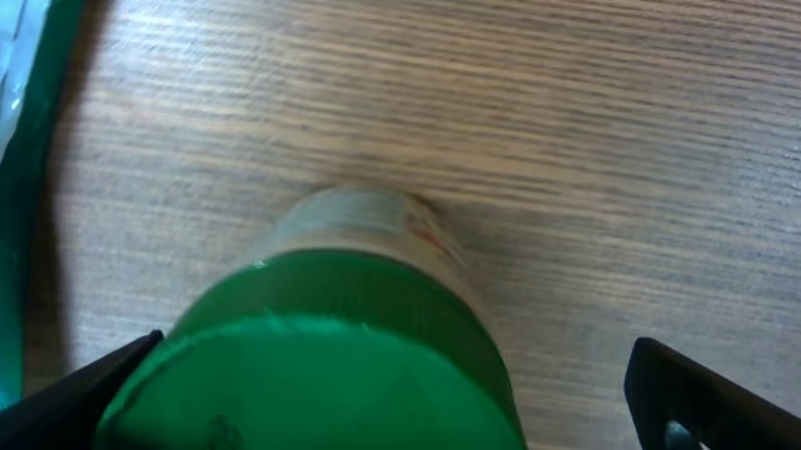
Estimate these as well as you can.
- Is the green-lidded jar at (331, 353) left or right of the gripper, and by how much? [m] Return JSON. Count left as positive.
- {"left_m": 0.008}
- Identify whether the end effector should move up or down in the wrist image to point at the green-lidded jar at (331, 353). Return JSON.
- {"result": "up"}
